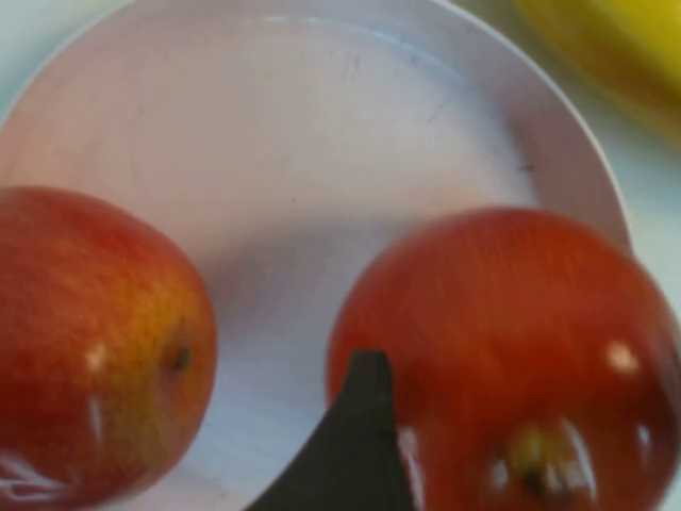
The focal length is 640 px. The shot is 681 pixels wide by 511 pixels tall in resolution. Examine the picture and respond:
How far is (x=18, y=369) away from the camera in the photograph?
0.415 feet

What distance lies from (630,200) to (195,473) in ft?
0.521

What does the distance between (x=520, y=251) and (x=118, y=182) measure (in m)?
0.124

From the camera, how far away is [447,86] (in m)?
0.171

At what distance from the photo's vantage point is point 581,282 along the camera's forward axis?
11.0 centimetres

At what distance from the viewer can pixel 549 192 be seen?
175 millimetres

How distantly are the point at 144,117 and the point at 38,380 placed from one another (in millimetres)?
85

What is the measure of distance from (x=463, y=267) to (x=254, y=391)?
111 mm

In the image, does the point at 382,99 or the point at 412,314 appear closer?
the point at 412,314

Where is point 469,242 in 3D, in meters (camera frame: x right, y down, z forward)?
(0.024, -0.004, 0.116)

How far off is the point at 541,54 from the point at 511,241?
0.077m

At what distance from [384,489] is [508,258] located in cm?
5.1

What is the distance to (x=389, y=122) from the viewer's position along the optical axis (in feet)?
0.579

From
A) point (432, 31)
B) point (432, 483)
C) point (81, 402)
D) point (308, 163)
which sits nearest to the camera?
point (432, 483)

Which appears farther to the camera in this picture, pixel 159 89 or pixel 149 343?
pixel 159 89

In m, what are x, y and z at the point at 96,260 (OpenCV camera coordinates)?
(-0.051, -0.001, 0.139)

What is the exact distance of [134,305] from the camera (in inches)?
5.52

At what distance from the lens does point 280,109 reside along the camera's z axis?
178 millimetres

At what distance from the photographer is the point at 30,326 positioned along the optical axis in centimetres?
12.9

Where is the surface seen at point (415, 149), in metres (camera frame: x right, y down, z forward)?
(0.022, -0.032, 0.178)

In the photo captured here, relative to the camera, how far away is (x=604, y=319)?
0.107 metres

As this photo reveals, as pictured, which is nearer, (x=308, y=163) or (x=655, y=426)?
(x=655, y=426)

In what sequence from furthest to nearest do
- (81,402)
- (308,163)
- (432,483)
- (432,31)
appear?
(308,163)
(432,31)
(81,402)
(432,483)
